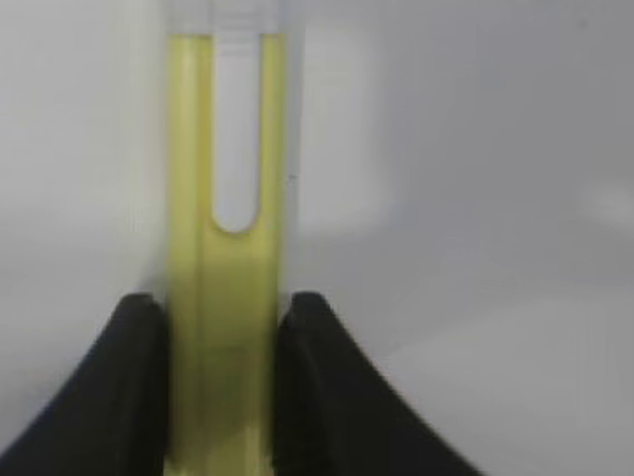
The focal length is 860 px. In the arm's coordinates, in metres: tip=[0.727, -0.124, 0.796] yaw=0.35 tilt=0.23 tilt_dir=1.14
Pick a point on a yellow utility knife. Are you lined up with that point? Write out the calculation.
Yellow utility knife: pixel (227, 51)
Spot straight below the gripper: (216, 322)
Offset right in the image ≈ 0.001 m
Offset up in the image ≈ 0.038 m
Image right, in the arm's axes = (cos(yaw), sin(yaw)) = (cos(0.35), sin(0.35)) = (0.939, 0.343)
Image up, in the arm's axes = (-sin(yaw), cos(yaw)) = (-0.343, 0.939)
Move = offset right · image right + offset up · image up = 0.001 · (0.939, 0.343) + 0.038 · (-0.343, 0.939) = (-0.012, 0.036) m
Goal = tip + move = (0.727, -0.124) + (-0.012, 0.036) = (0.715, -0.088) m
Length of the move = √((-0.012)² + 0.036²) = 0.038 m
Lined up (within 0.02 m)? 0.038 ≥ 0.02, so no
